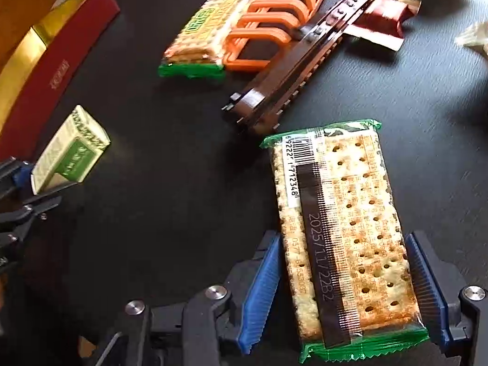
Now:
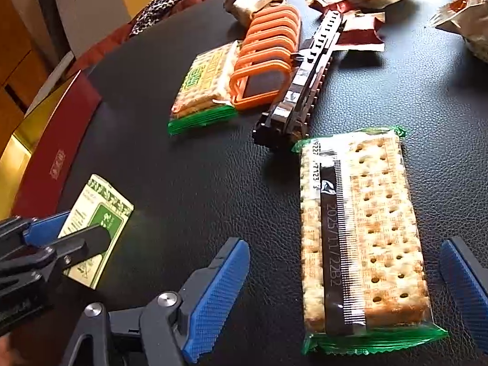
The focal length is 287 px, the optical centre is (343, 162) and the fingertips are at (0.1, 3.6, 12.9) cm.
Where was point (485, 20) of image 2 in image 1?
out of view
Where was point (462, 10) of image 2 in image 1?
out of view
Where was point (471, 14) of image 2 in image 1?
out of view
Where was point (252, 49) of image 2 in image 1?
[263, 6]
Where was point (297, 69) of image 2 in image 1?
[292, 47]
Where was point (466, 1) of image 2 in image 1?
out of view
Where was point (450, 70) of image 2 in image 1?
[465, 96]
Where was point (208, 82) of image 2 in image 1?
[207, 32]
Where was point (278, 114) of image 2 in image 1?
[248, 99]
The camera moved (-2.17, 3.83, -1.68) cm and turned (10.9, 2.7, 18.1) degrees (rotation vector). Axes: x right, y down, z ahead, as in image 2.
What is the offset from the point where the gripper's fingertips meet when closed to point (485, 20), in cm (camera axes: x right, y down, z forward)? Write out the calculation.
Match in image 1: out of view, so can't triangulate
Depth by eye ~ 16.0 cm
Right of the camera ~ 9.6 cm
Down from the camera ~ -9.7 cm
Offset = (right, down, depth) - fingertips = (9.6, -9.7, 16.0) - (0.1, 3.6, 12.9) = (9.5, -13.3, 3.1) cm
Is that point where the fingertips would close? no
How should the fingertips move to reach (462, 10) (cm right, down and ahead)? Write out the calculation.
Match in image 1: out of view, so can't triangulate
Depth by eye ~ 16.6 cm
Right of the camera ~ 8.2 cm
Down from the camera ~ -10.5 cm
Offset = (right, down, depth) - fingertips = (8.2, -10.5, 16.6) - (0.1, 3.6, 12.9) = (8.1, -14.1, 3.7) cm
Is that point where the fingertips would close? no
